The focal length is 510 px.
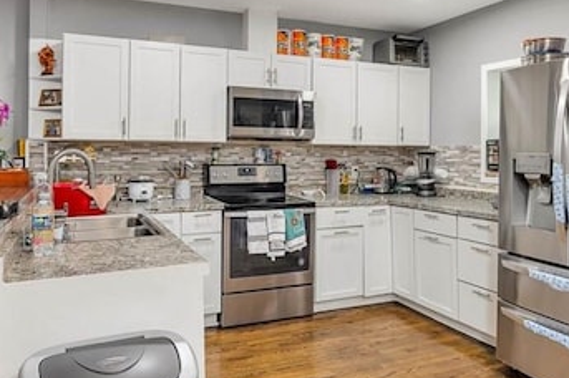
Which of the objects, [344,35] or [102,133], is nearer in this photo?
[102,133]

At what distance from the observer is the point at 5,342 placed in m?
1.32

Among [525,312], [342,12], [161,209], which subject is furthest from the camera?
[342,12]

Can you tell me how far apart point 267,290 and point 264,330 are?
29 cm

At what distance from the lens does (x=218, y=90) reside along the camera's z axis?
398 centimetres

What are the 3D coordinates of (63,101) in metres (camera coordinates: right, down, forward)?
(-1.55, -0.61, 3.51)

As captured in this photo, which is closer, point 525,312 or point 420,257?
point 525,312

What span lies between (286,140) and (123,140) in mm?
1282

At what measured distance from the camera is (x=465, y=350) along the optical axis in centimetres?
333

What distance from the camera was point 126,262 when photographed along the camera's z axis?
1.50 m

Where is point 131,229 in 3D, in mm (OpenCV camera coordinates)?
(-735, 196, 2412)

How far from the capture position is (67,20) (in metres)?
3.79

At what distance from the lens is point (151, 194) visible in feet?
12.5

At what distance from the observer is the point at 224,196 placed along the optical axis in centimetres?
419

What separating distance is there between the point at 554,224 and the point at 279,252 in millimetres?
1829

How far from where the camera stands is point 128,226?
2512 mm

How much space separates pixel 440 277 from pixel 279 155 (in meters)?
1.70

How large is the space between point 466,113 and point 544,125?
5.87 ft

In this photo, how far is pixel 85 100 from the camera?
11.7 feet

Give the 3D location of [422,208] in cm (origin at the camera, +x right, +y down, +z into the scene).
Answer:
(104, 15, 390)

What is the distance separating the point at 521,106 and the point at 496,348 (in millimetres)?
1398

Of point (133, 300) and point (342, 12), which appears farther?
point (342, 12)

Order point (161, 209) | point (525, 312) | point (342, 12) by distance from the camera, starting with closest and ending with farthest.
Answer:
point (525, 312)
point (161, 209)
point (342, 12)
